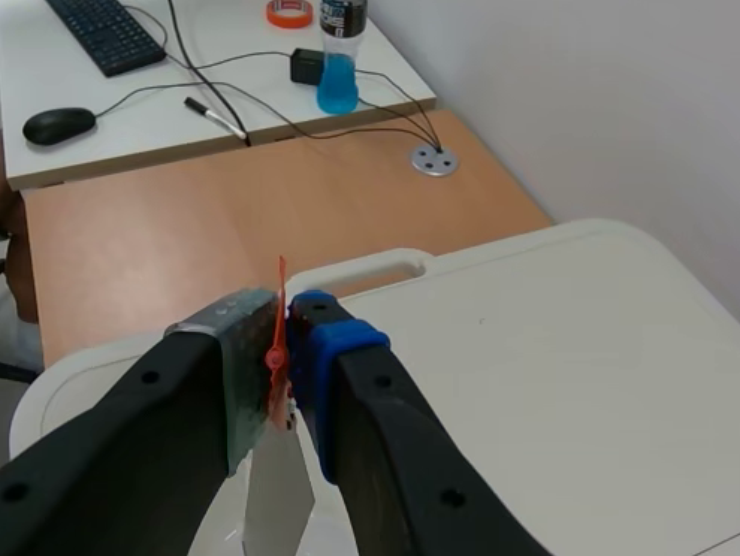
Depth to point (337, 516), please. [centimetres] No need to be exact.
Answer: Approximately 36 centimetres
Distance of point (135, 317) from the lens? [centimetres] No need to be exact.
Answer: Approximately 69 centimetres
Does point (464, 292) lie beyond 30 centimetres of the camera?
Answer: Yes
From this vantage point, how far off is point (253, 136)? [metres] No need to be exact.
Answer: Approximately 0.92 metres
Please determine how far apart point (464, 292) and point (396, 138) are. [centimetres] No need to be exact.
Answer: Approximately 53 centimetres
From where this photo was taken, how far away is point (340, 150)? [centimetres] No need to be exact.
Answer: Approximately 92 centimetres
